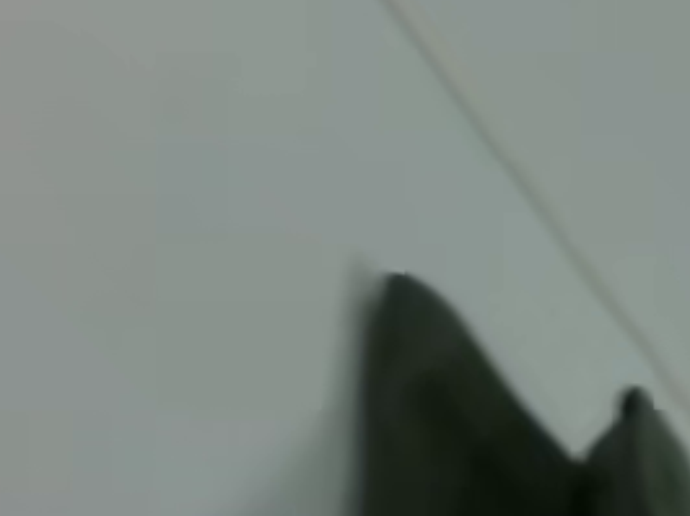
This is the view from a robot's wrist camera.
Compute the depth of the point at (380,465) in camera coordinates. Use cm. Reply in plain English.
The camera is separated from the point at (380,465) by 27.2 centimetres.
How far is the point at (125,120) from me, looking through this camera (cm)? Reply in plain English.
In camera coordinates, the point at (125,120) has a depth of 26.5 centimetres.
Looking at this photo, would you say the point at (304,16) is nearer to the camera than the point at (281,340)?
No
